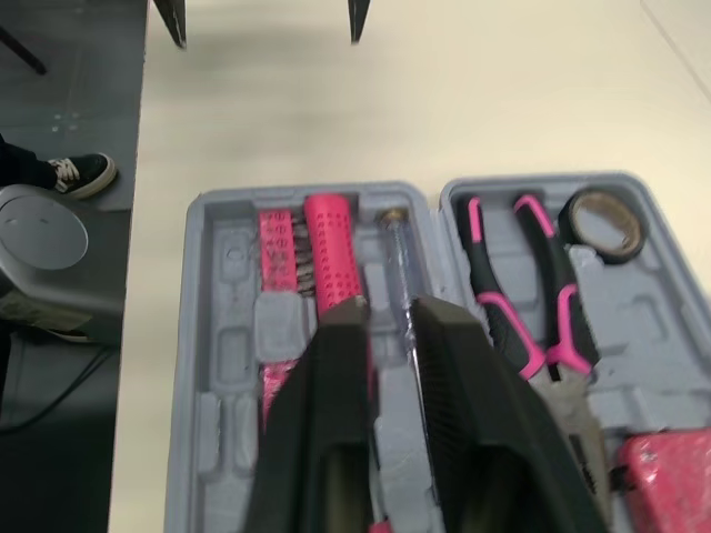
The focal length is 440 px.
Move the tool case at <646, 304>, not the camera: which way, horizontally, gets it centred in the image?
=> left
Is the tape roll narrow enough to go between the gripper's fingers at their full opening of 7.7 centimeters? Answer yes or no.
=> yes
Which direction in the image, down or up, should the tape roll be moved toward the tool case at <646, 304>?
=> down
